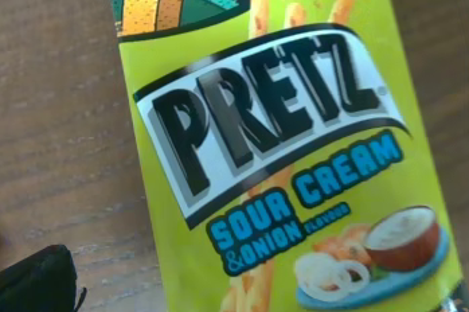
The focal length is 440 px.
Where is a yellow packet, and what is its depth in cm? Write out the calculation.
Location: (309, 266)
Edge pixels: (144, 180), (420, 119)
Span in the image = sqrt((420 - 144)^2 + (180 - 119)^2) = 283 px
Physical span ≈ 7.4 cm
Depth = focal length * physical span / span in the image = 440 * 7.4 / 283 = 11.5 cm
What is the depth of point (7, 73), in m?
0.148
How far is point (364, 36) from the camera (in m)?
0.117
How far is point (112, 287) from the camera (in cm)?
13.7
